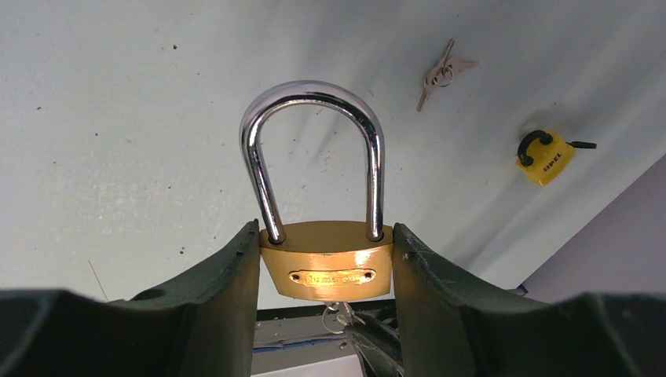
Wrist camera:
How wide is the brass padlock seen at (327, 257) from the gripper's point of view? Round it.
Roughly 5 centimetres.
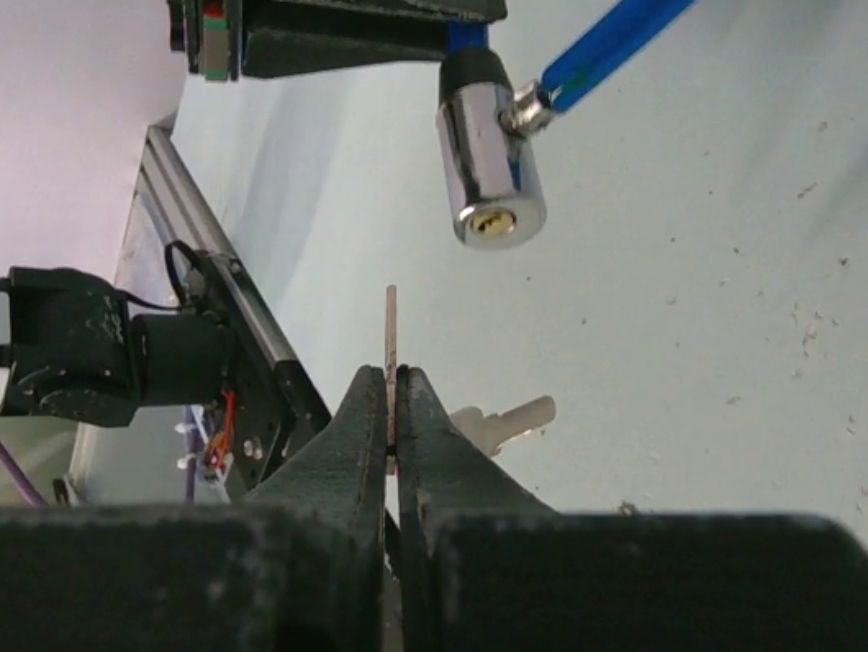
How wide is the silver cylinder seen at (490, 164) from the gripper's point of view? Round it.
Roughly 2 centimetres.
